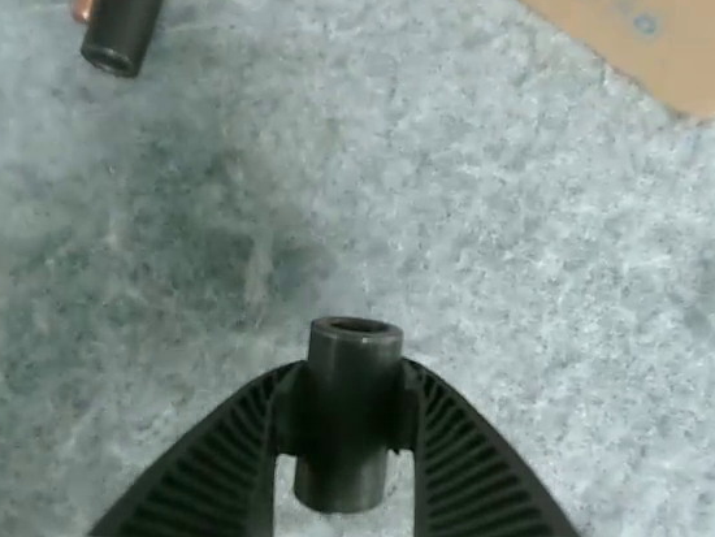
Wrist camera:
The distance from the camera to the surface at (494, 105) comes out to 19.7 cm.
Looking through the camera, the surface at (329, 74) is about 19.5 cm away.
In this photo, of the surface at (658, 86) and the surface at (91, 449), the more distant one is the surface at (658, 86).
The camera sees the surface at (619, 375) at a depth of 18.3 cm.
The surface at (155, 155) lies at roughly 18.8 cm from the camera.
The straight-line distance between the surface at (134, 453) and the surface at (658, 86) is 20.4 cm.
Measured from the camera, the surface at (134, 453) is 17.1 cm away.
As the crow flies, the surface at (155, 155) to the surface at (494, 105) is 11.2 cm.
